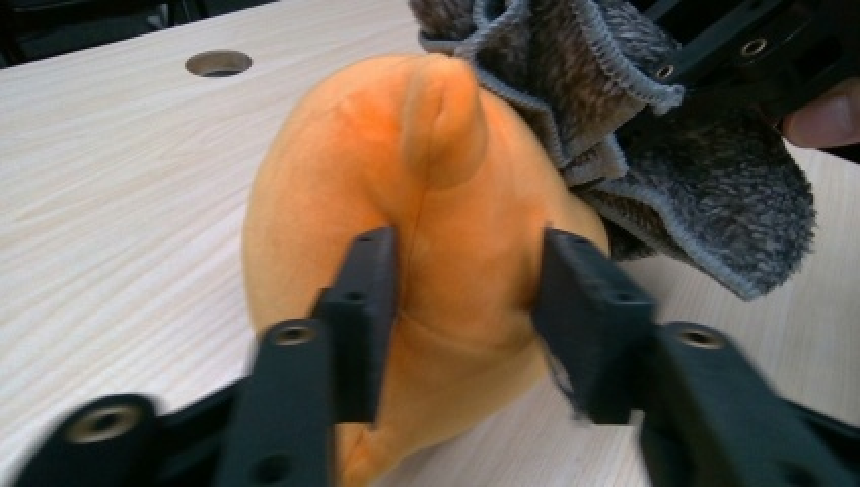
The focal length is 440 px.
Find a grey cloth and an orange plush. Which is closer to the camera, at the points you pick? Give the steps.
Grey cloth: at (700, 197), depth ≈ 14.0 cm
Orange plush: at (404, 153), depth ≈ 9.7 cm
Compare the depths: 9.7 < 14.0
Closer to the camera: orange plush
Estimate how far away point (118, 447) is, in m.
0.054
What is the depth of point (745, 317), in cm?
22.1
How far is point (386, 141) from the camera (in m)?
0.099
